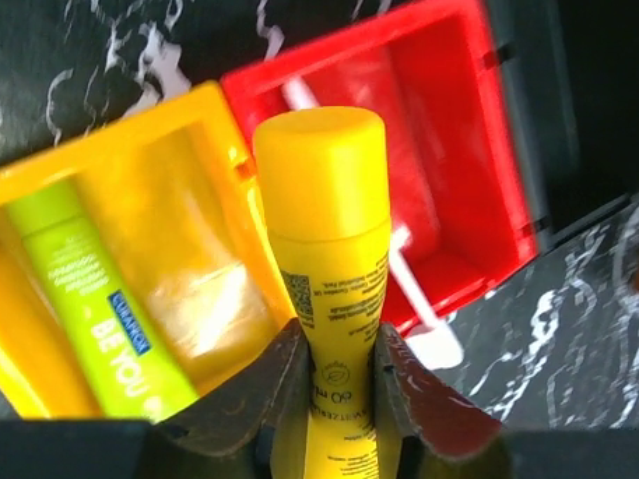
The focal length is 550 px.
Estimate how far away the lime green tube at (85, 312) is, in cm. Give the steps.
Real size ≈ 3.1 cm
Opposite edges: (63, 326), (126, 288)
Apparent size = √((126 − 63)² + (326 − 288)²) = 74 px
Depth = focal length × real size / apparent size = 550 × 3.1 / 74 = 23.0 cm
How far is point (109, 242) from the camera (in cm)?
26.4
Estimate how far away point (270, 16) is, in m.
0.276
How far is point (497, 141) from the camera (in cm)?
26.1
